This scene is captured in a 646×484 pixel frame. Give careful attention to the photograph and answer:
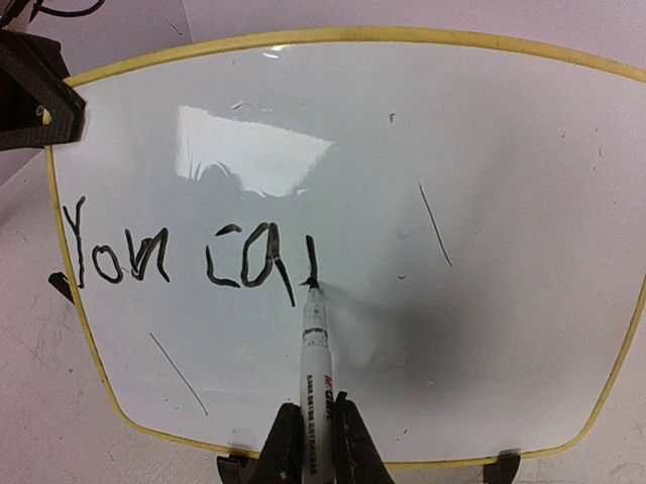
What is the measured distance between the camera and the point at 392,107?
0.345ft

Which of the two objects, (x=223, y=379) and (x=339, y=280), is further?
(x=223, y=379)

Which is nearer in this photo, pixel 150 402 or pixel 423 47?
pixel 423 47

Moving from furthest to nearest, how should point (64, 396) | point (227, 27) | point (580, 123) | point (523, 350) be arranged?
point (227, 27) → point (64, 396) → point (523, 350) → point (580, 123)

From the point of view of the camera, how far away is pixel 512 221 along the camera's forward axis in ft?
0.36

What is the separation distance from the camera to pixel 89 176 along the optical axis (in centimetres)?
12.7

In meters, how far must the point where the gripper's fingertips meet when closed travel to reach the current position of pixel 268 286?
0.06

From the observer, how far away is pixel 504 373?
130 millimetres

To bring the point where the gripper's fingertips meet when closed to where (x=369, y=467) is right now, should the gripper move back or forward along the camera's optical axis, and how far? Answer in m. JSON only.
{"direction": "back", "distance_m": 0.032}

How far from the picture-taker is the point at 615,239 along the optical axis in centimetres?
10.6

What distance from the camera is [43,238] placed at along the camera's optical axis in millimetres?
335

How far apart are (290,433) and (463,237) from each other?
0.282ft

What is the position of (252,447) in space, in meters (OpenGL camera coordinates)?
(-0.034, -0.110, -0.164)

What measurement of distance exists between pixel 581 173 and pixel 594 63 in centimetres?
4.3

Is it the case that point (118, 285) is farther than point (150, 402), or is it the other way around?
point (150, 402)

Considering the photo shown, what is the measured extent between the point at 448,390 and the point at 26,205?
1.798ft

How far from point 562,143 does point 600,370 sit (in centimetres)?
11.4

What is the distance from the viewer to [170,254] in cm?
13.3

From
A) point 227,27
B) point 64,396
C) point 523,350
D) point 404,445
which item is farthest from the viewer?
point 227,27

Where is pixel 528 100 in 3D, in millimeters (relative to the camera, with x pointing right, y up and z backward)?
(73, 49, -97)

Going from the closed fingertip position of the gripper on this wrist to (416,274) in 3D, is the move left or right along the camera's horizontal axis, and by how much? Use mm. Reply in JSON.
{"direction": "right", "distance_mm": 34}

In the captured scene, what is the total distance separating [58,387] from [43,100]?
0.781ft

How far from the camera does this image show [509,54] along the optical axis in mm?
93

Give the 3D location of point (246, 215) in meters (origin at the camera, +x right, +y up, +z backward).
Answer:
(-0.025, 0.010, -0.123)

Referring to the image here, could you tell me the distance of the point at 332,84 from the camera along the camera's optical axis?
4.13 inches

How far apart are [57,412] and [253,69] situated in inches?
11.62

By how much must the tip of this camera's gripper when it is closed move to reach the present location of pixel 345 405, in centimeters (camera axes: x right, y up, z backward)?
(0.6, 0.9, 1.0)
